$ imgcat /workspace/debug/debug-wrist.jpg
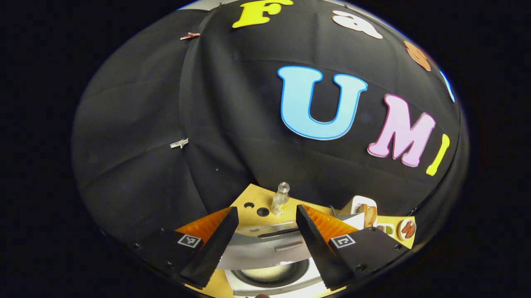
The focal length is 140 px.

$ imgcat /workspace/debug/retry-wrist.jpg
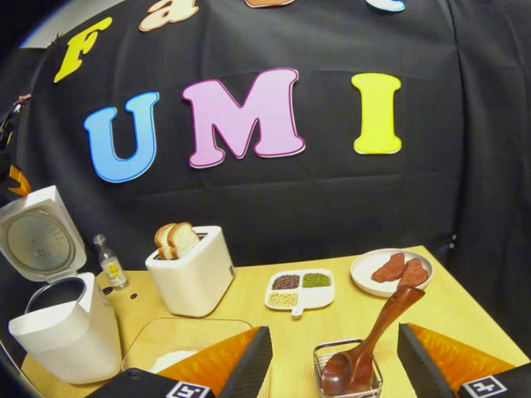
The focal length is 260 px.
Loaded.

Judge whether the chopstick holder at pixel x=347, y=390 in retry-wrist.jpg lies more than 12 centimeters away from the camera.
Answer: yes
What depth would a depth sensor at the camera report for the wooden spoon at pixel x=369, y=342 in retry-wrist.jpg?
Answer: The wooden spoon at pixel x=369, y=342 in retry-wrist.jpg sits about 23.2 centimeters away.
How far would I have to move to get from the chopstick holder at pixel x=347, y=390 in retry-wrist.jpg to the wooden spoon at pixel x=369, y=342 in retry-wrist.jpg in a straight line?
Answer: It's about 7.3 centimeters.
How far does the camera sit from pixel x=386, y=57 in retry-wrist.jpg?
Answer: Close to 67.4 centimeters.
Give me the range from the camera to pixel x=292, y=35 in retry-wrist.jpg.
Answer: It's roughly 68.0 centimeters from the lens.
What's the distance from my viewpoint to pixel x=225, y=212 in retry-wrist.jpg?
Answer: Somewhere near 80.7 centimeters.
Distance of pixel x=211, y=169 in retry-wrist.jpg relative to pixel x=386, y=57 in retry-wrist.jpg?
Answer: Just about 71.6 centimeters.
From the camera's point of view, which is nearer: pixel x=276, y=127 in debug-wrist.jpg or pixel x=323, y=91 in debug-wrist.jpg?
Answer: Pretty sure it's pixel x=323, y=91 in debug-wrist.jpg.
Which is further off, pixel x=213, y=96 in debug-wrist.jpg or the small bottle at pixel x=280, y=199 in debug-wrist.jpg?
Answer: Pixel x=213, y=96 in debug-wrist.jpg is the farther one.
